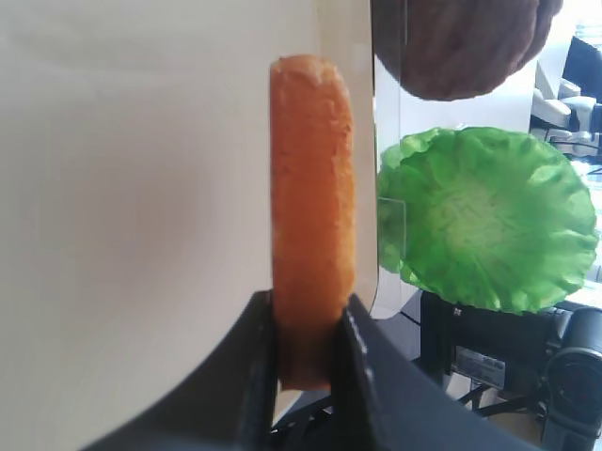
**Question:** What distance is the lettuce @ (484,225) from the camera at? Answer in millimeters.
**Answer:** Approximately 282 mm.

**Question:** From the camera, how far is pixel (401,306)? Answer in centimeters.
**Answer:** 37.9 cm from the camera.

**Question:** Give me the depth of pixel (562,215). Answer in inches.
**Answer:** Pixel (562,215) sits about 10.1 in away.

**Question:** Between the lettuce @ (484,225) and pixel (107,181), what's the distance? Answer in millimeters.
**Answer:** Roughly 219 mm.

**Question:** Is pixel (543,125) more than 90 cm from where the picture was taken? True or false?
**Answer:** True.

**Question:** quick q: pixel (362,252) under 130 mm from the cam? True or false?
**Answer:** False.

